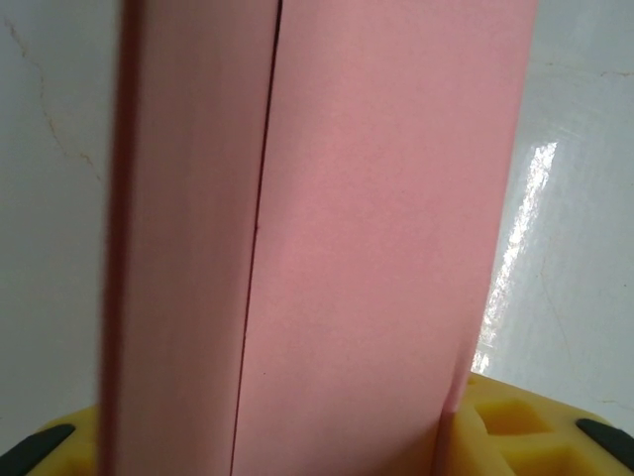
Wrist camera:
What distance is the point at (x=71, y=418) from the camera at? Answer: 6.7 cm
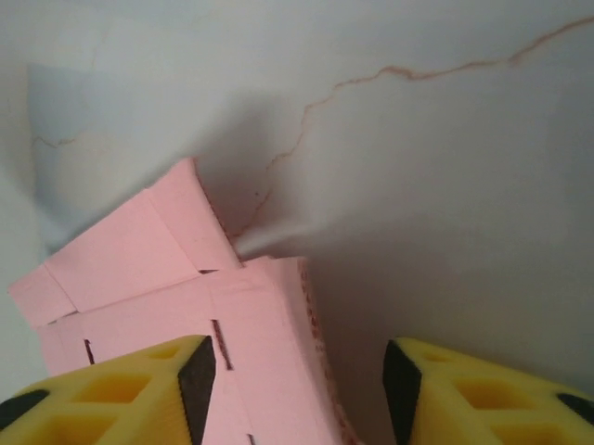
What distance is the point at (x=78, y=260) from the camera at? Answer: 19.4 cm
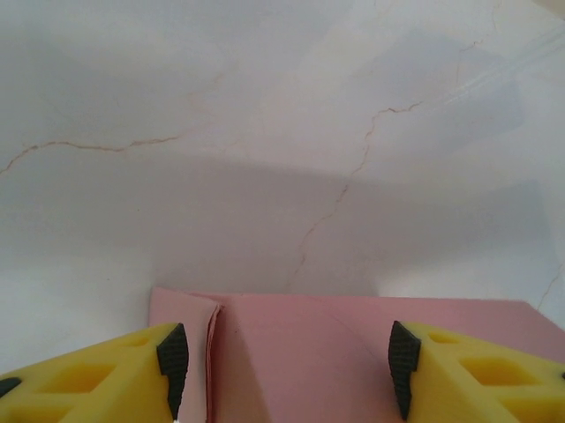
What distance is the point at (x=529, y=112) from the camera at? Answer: 42.7 cm
